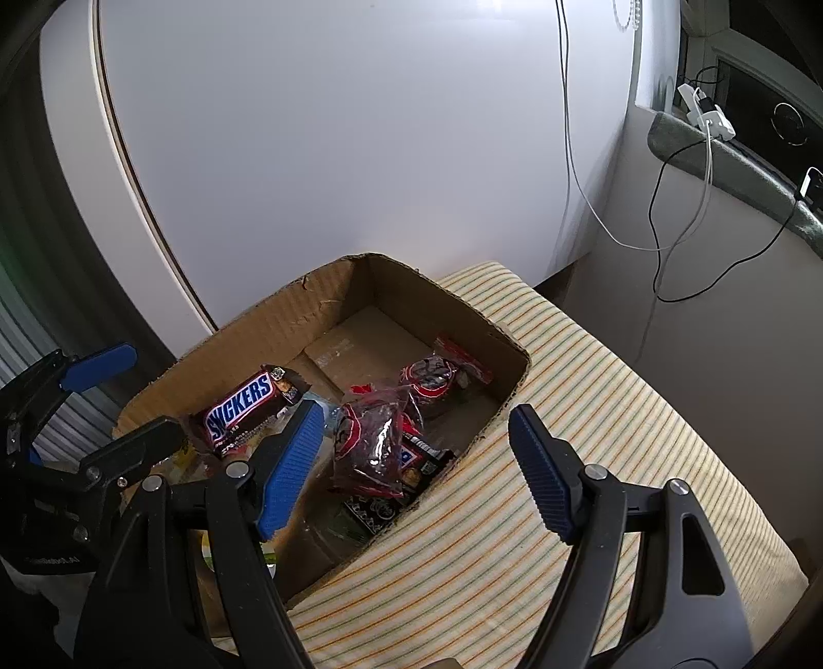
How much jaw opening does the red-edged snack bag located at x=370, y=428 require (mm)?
34 millimeters

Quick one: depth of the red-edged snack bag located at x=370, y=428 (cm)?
15.3 centimeters

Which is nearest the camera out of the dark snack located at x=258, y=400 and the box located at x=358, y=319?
The dark snack

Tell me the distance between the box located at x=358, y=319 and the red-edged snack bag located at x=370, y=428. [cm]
14.0 centimeters

